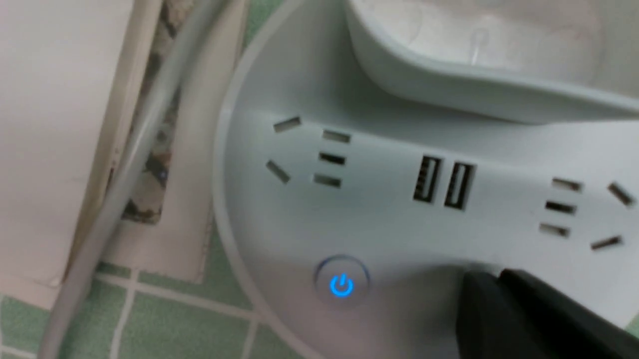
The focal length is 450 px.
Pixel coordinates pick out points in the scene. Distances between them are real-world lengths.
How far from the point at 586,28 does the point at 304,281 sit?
0.104 meters

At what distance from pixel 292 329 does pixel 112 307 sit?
0.249 ft

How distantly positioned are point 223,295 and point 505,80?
12.8 cm

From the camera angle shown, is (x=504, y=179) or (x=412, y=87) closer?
(x=412, y=87)

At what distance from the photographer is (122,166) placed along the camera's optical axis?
0.130 meters

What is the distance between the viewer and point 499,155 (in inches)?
4.83

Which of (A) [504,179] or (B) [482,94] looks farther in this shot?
(A) [504,179]

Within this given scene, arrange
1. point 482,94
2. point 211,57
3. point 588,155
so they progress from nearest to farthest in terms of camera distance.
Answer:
point 482,94 < point 588,155 < point 211,57

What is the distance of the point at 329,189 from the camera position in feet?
0.417

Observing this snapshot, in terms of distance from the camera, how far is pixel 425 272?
128mm

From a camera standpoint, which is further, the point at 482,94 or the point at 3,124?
the point at 3,124

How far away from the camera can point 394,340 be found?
132 millimetres

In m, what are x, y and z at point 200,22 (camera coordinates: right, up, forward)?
(-0.038, 0.050, 0.136)

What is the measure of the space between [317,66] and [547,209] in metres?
0.074

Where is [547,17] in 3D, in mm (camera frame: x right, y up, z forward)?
(59, 46, 124)

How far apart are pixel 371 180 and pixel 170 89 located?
6.4 cm

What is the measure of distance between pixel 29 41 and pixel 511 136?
133 millimetres

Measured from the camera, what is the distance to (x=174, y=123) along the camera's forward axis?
153 mm

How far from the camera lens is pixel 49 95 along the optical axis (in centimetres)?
12.4

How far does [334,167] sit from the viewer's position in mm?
126

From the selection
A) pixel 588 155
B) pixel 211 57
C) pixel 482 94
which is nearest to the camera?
pixel 482 94

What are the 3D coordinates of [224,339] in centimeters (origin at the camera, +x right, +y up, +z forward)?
(-3.8, -5.5, 16.5)

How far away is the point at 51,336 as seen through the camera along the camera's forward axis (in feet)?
0.456
